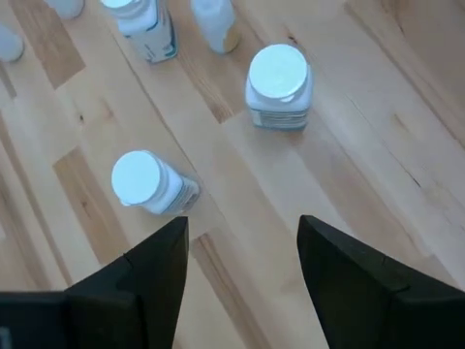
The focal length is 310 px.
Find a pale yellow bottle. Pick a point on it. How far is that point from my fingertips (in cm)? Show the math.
Where the fingertips would meet: at (246, 230), depth ≈ 10.9 cm
Pale yellow bottle: at (214, 14), depth ≈ 25.5 cm
Forward = object depth − fingertip depth = 25.5 − 10.9 = 14.6 cm
Right of the fingertips ≈ -1.2 cm
Down from the fingertips ≈ -15.2 cm
Total distance = √(forward² + right² + down²) = √(14.6² + (-1.2)² + (-15.2)²) = 21.1 cm
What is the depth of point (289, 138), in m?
0.288
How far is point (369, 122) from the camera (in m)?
0.274
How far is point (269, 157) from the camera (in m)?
0.290
